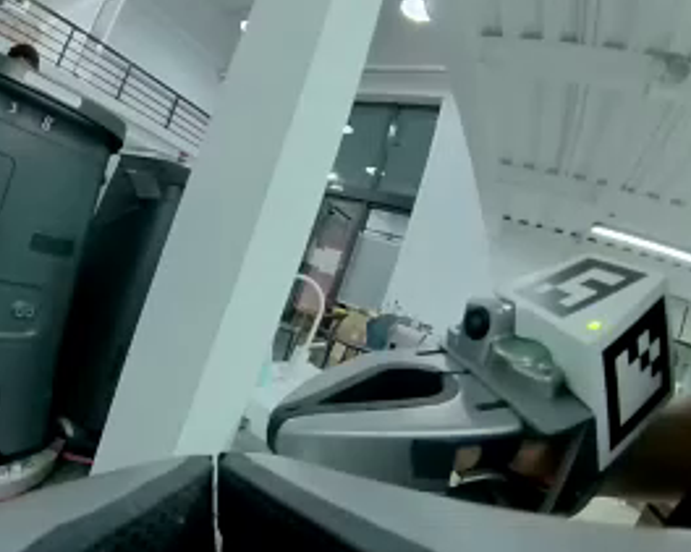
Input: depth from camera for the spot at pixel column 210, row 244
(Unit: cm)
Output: 77.6 cm
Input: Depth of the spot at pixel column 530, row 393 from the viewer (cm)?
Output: 18.8 cm
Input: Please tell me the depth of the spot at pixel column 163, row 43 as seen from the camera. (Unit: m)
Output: 4.869 m
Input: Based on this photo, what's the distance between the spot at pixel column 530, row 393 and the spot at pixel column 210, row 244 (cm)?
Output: 70.1 cm
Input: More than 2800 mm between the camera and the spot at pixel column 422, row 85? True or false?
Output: true
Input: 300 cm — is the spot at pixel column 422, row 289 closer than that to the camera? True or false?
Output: false
